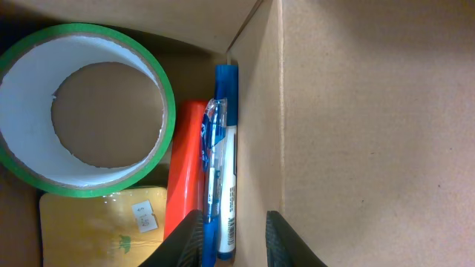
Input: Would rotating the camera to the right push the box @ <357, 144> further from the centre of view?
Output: no
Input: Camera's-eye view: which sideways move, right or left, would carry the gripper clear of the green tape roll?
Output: right
